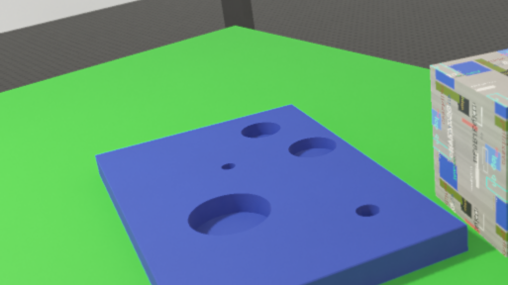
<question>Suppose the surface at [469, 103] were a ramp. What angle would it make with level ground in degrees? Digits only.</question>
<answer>90</answer>
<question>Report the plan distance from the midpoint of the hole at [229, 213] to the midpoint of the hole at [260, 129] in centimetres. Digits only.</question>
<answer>10.9</answer>
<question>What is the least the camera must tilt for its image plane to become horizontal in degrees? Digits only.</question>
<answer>67</answer>
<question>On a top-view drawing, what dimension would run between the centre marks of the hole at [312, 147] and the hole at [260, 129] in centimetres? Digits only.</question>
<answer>4.9</answer>
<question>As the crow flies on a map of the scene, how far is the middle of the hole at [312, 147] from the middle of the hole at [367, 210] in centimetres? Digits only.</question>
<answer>8.8</answer>
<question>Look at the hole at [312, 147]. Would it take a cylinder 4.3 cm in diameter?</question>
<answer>Nope</answer>
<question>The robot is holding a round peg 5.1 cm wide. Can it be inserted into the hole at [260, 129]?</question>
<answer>Nope</answer>
